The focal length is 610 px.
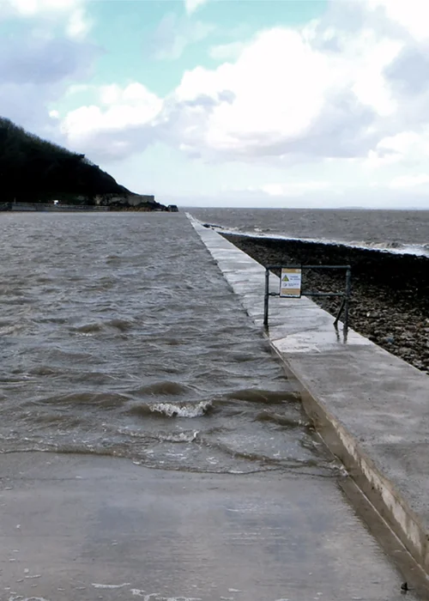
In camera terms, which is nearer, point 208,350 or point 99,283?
point 208,350

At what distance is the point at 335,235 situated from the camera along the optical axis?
59719 mm

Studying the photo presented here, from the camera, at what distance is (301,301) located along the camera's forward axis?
11.0m

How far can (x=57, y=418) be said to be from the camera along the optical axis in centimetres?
537

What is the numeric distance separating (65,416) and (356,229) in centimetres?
6856

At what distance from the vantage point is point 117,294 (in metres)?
13.2

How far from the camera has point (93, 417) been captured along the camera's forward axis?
214 inches

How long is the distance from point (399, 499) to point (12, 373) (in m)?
4.81

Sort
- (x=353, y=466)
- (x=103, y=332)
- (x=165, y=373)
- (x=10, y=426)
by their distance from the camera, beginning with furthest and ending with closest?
(x=103, y=332)
(x=165, y=373)
(x=10, y=426)
(x=353, y=466)

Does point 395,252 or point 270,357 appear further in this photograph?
point 395,252

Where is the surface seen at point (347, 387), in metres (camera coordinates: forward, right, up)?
(5.50, 1.20, -0.79)

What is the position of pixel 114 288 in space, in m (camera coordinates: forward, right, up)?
(14.41, -2.37, 0.29)

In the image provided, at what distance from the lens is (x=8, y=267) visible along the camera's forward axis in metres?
18.9

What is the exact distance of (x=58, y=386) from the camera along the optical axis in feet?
20.9

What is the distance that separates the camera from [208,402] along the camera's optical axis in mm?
5824

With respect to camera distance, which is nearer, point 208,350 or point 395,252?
point 208,350

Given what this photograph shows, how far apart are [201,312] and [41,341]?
129 inches

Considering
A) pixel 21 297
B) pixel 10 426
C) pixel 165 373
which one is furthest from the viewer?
pixel 21 297

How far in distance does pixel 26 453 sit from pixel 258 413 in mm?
2089

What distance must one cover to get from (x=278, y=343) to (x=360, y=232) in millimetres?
59304

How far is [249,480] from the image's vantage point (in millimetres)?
4105

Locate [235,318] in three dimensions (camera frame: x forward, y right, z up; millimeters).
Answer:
(10258, 355, -311)

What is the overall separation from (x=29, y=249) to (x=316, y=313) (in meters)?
20.0
